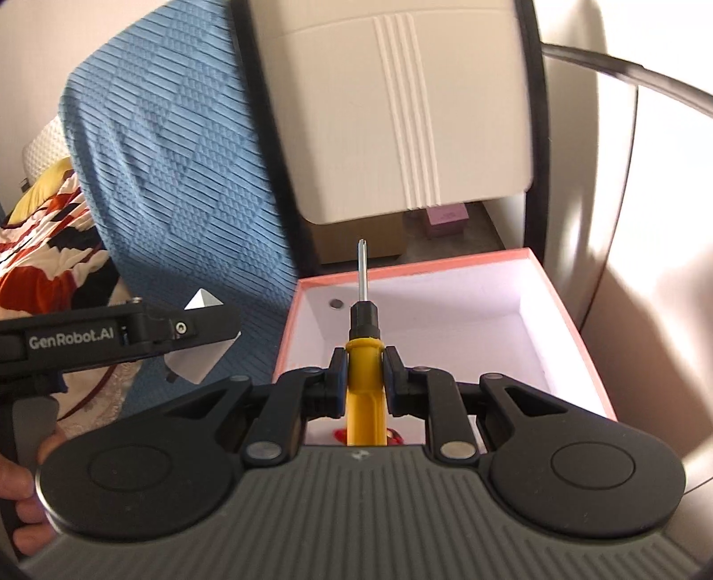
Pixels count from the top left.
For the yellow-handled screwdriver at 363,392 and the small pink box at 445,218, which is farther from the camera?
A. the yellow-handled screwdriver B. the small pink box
B

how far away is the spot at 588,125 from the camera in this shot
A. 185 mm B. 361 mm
B

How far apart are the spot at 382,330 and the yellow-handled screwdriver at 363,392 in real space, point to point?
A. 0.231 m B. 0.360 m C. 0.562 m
B

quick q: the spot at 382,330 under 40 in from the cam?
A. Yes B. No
A

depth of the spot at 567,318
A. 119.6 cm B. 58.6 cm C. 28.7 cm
C

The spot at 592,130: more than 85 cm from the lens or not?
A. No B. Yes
A

